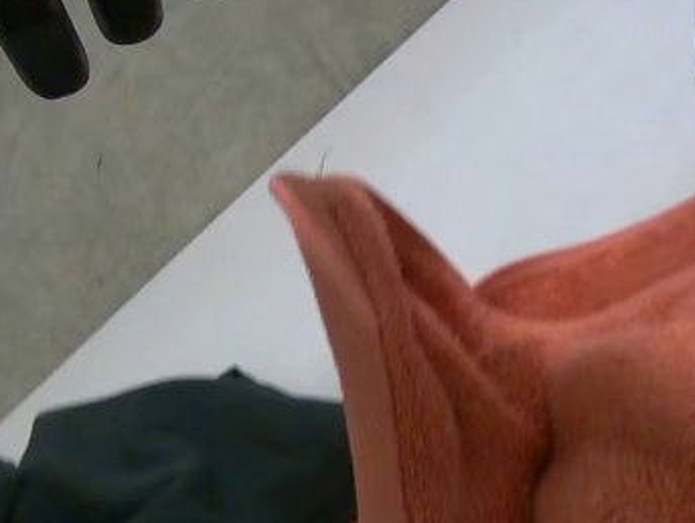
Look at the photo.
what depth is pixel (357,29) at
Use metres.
0.685 metres
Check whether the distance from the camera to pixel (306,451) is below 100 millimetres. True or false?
False
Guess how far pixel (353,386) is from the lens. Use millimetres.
179 millimetres
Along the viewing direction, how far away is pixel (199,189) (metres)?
0.652 metres
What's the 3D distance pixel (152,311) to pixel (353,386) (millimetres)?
431 millimetres
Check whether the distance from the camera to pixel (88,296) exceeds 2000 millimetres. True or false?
False
